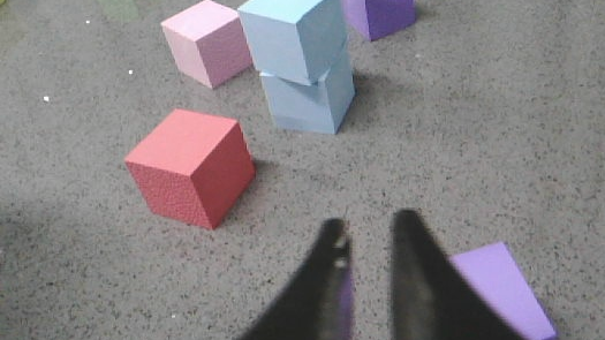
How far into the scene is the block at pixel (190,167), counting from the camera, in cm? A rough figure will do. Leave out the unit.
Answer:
40
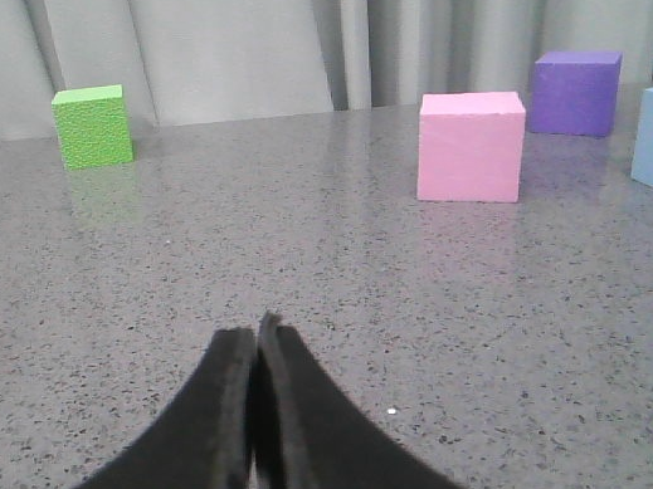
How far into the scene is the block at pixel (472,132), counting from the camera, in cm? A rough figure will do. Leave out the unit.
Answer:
39
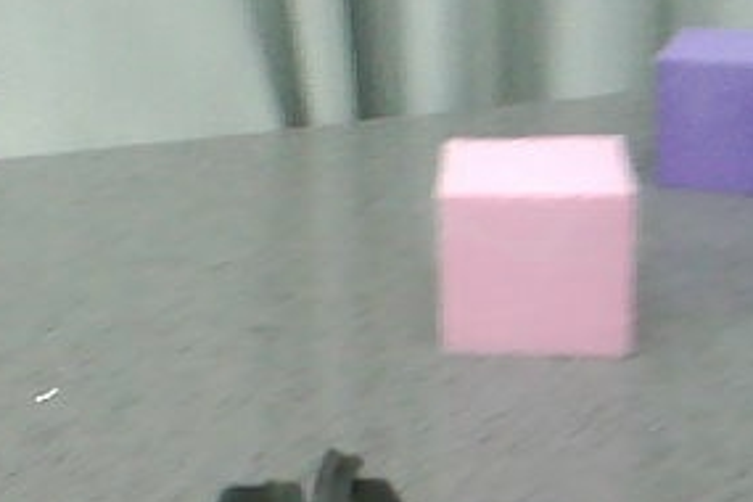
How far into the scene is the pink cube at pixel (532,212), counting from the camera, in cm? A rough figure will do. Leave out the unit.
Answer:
42
